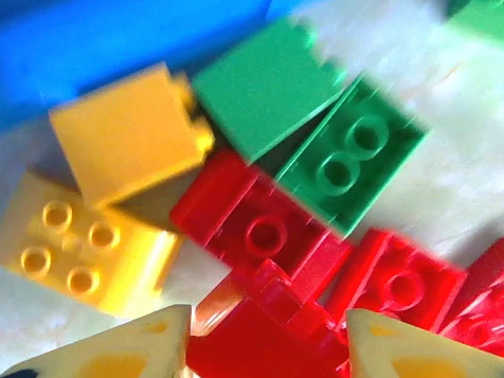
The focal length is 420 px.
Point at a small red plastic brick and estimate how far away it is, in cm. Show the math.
Position in the image: (394, 280)
Opposite edges: (345, 267), (441, 318)
Span in the image = √((441 - 345)² + (318 - 267)²) = 109 px
Real span ≈ 3.7 cm
Distance = focal length × real span / span in the image = 420 × 3.7 / 109 = 14.3 cm
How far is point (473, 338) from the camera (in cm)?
14.7
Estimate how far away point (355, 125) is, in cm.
14.3
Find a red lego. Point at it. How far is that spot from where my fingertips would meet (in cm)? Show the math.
Where the fingertips would meet: at (268, 304), depth ≈ 9.5 cm
Red lego: at (234, 212), depth ≈ 14.1 cm
Ahead = object depth - fingertip depth = 14.1 - 9.5 = 4.6 cm
Right of the fingertips ≈ -1.1 cm
Down from the fingertips ≈ -1.7 cm
Straight-line distance = √(ahead² + right² + down²) = √(4.6² + (-1.1)² + (-1.7)²) = 5.0 cm
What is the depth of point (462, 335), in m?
0.147
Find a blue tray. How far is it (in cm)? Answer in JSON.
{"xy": [46, 10], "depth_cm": 10.5}
